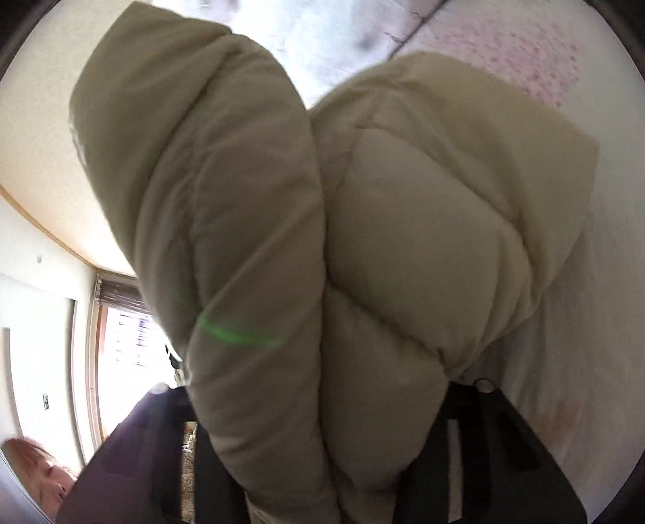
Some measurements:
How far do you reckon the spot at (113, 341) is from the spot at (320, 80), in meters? 4.004 m
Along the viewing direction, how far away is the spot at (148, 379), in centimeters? 279.5 cm
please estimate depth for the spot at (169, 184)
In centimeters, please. 5.1 cm
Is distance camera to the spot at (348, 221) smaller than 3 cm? nope
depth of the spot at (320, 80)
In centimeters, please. 23.2 cm
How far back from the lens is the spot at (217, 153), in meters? 0.049 m
